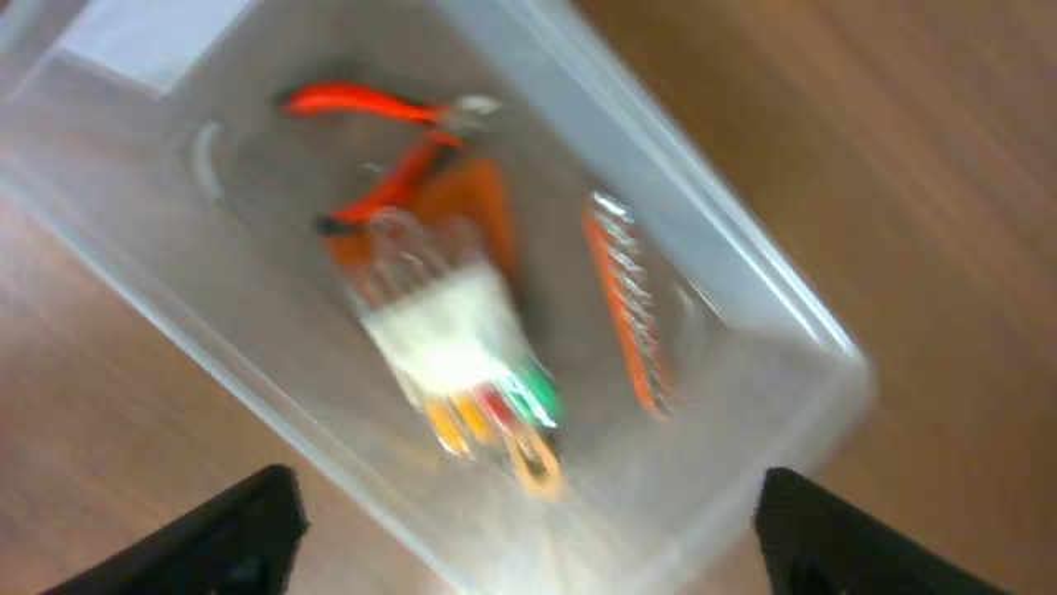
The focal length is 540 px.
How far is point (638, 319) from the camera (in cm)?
30.7
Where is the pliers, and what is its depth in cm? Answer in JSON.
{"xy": [324, 98], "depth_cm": 27.3}
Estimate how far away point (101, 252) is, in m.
0.287
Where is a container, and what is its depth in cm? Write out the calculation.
Location: (159, 166)
Edge pixels: (256, 414), (593, 33)
Span in the image = √((593 - 256)² + (414 - 33)²) = 509 px
True span ≈ 28.4 cm
Distance = focal length × true span / span in the image = 540 × 28.4 / 509 = 30.1 cm
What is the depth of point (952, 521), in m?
0.343
